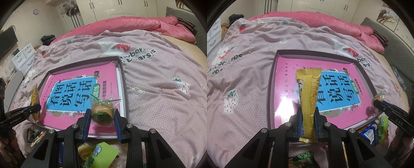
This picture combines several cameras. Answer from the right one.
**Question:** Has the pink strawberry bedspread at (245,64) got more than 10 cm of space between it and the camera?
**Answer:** Yes.

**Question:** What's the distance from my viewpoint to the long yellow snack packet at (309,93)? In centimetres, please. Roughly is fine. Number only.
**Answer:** 10

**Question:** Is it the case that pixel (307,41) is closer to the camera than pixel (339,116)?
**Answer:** No.

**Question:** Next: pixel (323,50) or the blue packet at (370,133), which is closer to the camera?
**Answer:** blue packet at (370,133)

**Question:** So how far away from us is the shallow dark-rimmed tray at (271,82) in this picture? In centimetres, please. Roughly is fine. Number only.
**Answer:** 14

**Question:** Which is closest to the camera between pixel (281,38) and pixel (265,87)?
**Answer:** pixel (265,87)

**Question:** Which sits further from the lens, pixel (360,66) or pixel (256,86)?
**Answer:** pixel (360,66)

